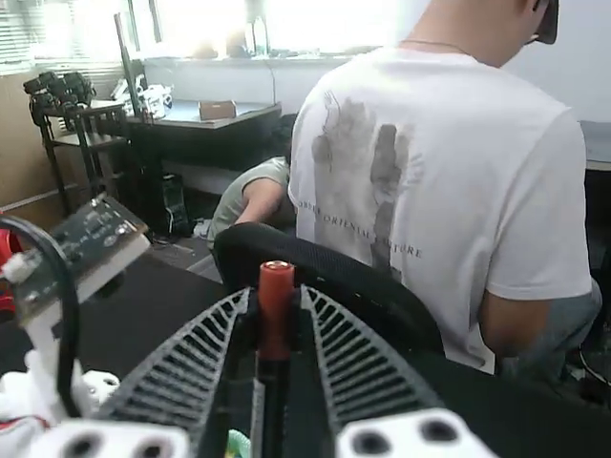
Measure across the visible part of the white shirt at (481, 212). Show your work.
True size ≈ 42.7 cm
Endpoints: (320, 81), (583, 294)
Apparent size = √((583 − 320)² + (294 − 81)²) = 338 px
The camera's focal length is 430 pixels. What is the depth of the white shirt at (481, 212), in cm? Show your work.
Distance = focal length × true size / apparent size = 430 × 42.7 / 338 = 54.3 cm
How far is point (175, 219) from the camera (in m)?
2.663
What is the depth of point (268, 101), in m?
2.706
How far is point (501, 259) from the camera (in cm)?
49.6
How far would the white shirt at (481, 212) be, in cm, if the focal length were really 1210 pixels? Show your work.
Distance = focal length × true size / apparent size = 1210 × 42.7 / 338 = 152.9 cm
